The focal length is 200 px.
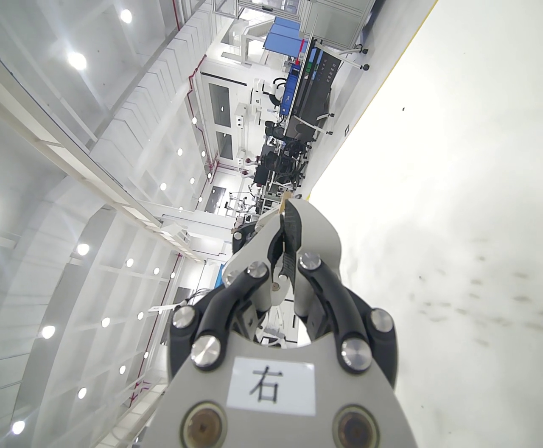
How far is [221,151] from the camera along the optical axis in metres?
5.87

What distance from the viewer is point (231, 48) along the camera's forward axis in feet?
15.39

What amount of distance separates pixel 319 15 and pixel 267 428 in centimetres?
340.4

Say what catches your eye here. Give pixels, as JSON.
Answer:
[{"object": "key", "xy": [283, 204]}]

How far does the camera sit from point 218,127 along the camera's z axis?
5.55 m

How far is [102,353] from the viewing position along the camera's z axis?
3.60 m

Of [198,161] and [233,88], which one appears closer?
[233,88]

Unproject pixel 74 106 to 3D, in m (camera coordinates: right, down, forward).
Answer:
(-2.632, -1.380, 2.489)

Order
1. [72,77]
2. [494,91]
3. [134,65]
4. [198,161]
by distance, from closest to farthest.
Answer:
[494,91], [72,77], [134,65], [198,161]

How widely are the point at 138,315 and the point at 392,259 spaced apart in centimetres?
599.3

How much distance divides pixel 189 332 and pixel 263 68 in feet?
18.23

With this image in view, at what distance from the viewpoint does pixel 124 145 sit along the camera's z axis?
10.276 ft

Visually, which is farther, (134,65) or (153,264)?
(153,264)

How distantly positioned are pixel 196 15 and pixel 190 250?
5254mm

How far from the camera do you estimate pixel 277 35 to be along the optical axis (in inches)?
111.85

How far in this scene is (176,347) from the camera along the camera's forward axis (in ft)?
0.21

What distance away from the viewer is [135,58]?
320.8 cm

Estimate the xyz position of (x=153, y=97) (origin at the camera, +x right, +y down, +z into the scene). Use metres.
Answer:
(-2.058, -1.952, 3.406)
